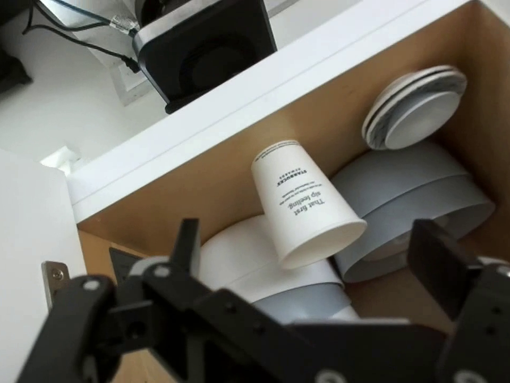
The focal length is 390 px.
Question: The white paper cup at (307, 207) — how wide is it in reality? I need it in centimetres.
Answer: Around 6.5 centimetres across.

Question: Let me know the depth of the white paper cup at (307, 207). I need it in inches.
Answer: The white paper cup at (307, 207) sits about 12.6 inches away.

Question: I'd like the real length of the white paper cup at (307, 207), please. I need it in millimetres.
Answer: Best guess, 112 millimetres.

